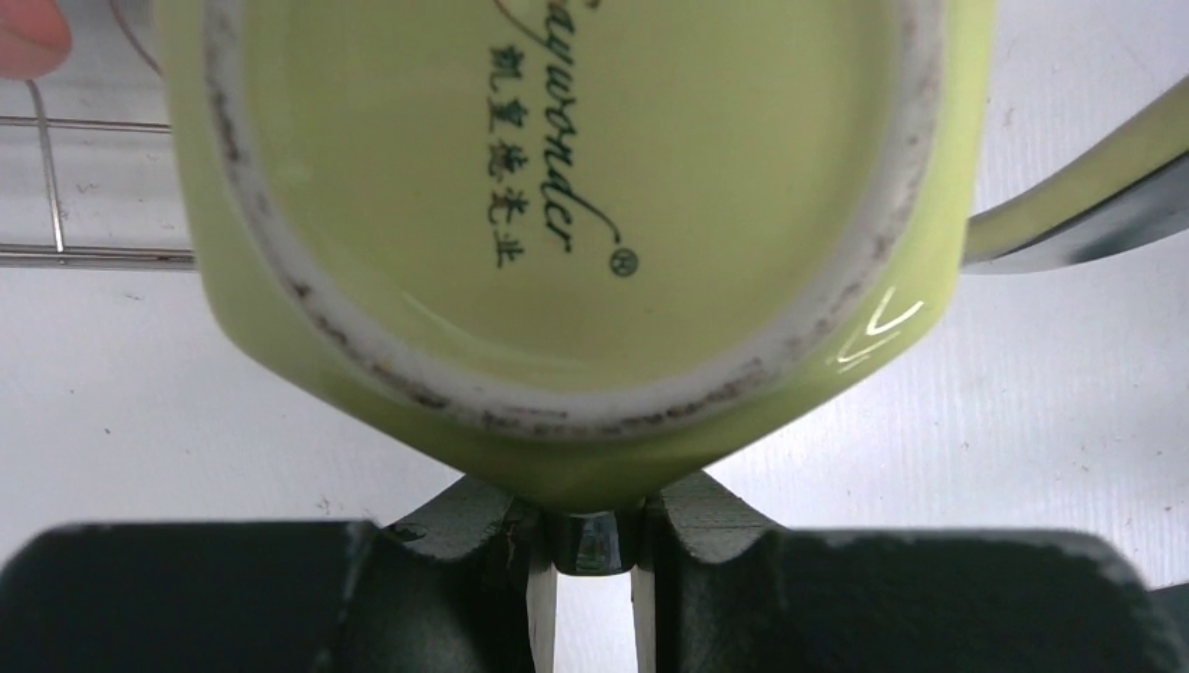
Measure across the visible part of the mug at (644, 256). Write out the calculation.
Physical size ≈ 12.9 cm
Opposite edges: (198, 256), (1099, 256)
Apparent size = 1099 - 198 = 901 px
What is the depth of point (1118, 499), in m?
0.274
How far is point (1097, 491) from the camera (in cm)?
27.2
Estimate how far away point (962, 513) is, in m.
0.269
